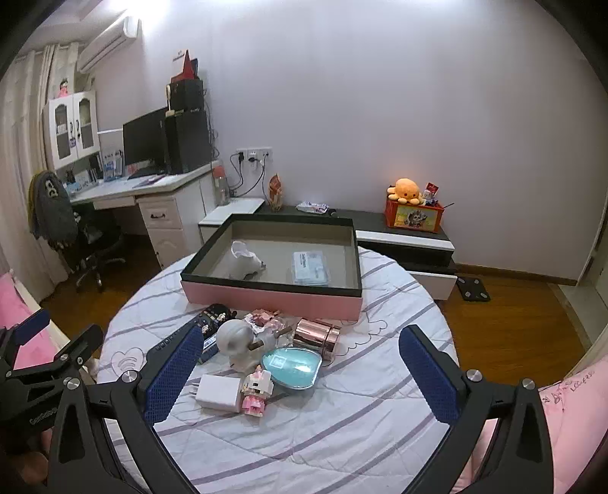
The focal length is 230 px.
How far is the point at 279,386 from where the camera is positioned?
0.25 m

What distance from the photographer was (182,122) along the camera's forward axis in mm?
1030

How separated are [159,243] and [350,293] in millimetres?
1299

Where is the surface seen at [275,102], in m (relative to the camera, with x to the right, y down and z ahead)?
(-0.143, -0.951, 1.176)

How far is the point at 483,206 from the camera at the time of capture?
48.56 inches

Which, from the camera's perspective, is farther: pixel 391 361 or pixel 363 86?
pixel 363 86

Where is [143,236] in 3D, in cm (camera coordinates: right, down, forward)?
(-156.2, -24.0, 195.7)

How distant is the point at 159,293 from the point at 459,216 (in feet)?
5.58

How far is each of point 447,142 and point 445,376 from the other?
5.069 feet

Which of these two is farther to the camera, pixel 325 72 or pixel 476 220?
pixel 476 220

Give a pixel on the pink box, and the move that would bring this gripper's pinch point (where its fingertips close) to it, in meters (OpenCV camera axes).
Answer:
(272,295), offset (-0.040, 0.012, 0.199)

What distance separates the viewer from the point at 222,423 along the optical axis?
205mm

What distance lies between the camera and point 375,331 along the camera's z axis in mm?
314

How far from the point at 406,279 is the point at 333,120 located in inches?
45.70

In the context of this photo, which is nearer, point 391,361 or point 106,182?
point 391,361

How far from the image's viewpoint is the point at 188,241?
48.32 inches

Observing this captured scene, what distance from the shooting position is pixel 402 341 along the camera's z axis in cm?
9.9

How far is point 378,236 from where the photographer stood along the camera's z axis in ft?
3.84
